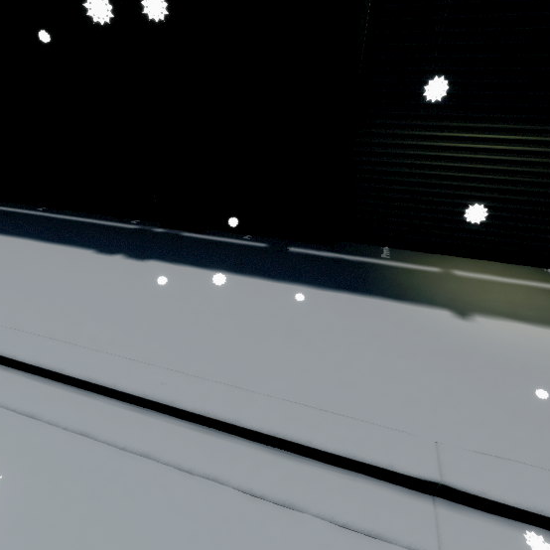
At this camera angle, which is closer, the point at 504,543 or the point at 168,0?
the point at 504,543

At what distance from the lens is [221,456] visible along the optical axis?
2638 millimetres

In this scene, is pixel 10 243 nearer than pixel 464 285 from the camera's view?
No

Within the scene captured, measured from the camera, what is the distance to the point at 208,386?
300 centimetres

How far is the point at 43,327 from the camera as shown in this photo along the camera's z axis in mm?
3713

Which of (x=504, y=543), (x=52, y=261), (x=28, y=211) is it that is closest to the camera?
(x=504, y=543)

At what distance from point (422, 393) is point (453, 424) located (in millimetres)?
355

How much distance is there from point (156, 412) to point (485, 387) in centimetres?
325

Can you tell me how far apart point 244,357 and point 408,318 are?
2.19m

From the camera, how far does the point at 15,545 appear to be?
6.85 ft

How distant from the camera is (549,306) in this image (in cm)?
448

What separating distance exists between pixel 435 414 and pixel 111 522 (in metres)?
2.81

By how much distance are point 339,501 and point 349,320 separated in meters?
2.08

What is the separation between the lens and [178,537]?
2184mm

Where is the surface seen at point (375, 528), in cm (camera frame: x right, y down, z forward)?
(73, 184, 224)

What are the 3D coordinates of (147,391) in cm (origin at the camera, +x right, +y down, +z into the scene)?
(-122, 112, 292)

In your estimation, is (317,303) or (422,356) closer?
(422,356)

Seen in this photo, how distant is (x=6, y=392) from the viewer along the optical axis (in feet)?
10.1

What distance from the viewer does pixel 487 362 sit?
350 cm

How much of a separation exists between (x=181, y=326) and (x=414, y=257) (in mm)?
4120

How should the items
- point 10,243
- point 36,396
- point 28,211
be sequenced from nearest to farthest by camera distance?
point 36,396, point 10,243, point 28,211

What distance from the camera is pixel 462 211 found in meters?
5.38

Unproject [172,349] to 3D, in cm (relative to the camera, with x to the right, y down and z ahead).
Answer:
(-115, 85, 346)
